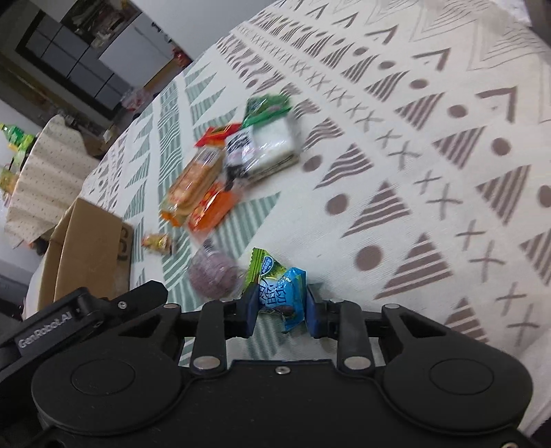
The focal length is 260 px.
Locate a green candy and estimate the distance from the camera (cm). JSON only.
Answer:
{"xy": [263, 267], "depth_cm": 14.4}

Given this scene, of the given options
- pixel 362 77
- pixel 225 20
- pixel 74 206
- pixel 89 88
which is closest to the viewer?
pixel 362 77

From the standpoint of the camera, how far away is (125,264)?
0.936 feet

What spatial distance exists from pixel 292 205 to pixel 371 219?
6.4cm

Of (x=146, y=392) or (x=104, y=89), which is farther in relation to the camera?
(x=104, y=89)

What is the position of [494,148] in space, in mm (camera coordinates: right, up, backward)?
(145, 54, -124)

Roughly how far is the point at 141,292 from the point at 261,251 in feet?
0.246

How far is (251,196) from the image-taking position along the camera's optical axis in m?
0.226

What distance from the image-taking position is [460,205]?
0.426ft

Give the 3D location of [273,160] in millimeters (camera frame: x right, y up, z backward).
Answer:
(-7, 54, -206)

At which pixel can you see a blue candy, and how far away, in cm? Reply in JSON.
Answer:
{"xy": [284, 293], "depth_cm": 12.4}

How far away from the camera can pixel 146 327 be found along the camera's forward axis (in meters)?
0.076

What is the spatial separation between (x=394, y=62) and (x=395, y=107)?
0.231ft

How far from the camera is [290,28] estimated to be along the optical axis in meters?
0.329

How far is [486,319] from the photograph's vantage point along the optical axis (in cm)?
10.0

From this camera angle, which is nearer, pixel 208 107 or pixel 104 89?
pixel 208 107

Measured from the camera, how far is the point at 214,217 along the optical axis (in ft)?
0.737

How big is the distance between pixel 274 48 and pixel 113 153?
503 millimetres

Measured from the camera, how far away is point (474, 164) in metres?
0.131
